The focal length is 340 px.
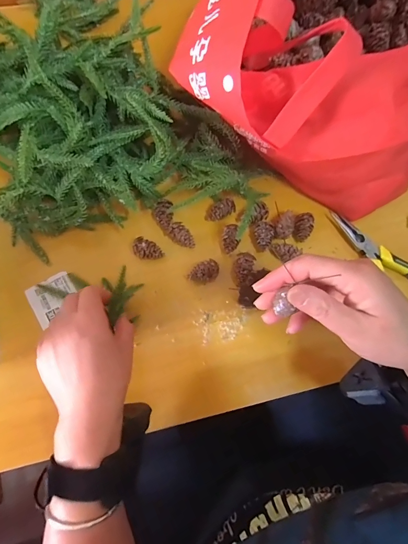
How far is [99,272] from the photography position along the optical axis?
0.389 metres

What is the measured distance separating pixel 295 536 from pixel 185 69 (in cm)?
37.1

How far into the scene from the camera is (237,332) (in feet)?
1.245

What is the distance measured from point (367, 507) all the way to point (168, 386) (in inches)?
7.71

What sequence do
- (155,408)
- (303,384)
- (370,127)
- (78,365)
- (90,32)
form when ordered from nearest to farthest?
(78,365) < (370,127) < (155,408) < (303,384) < (90,32)

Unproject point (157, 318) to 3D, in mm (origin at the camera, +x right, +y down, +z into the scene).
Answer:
(-52, 52, 376)

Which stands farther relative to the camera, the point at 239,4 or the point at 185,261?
the point at 185,261

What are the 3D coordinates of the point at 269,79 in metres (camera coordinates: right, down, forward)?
(0.058, -0.169, 0.299)

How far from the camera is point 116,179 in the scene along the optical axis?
0.362 metres

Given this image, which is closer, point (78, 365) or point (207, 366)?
point (78, 365)

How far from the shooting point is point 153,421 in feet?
1.076

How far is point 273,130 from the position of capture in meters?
0.298

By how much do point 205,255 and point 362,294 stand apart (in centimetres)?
20.8

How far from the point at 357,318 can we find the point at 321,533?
0.132m

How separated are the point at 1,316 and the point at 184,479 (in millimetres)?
269

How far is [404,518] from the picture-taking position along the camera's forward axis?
202 mm

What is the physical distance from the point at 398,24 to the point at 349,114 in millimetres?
164

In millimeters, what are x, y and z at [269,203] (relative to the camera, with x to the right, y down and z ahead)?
(82, -86, 426)

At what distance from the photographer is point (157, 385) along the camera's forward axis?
0.347m

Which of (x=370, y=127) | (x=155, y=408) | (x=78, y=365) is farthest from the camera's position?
(x=155, y=408)

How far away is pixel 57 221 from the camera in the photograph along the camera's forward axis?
36.6cm

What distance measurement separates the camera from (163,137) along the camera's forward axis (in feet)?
1.129

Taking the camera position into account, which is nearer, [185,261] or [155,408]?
[155,408]
